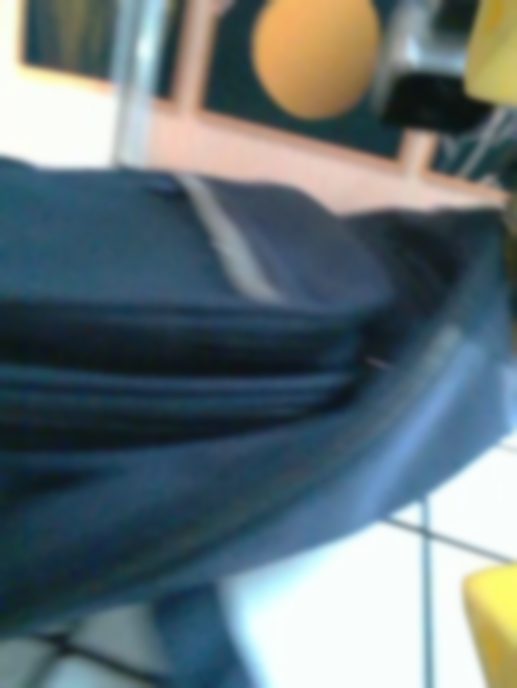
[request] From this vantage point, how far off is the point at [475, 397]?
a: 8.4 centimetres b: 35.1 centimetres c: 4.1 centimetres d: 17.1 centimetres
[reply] d
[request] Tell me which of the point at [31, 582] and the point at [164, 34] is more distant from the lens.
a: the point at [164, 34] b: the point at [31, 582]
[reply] a
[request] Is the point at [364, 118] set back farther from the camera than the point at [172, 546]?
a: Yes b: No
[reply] a
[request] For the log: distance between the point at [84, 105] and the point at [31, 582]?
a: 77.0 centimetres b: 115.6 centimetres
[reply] a
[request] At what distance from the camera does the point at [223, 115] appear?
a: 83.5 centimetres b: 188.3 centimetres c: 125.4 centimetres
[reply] a
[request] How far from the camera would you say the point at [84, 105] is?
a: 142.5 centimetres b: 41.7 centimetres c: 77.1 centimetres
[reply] c
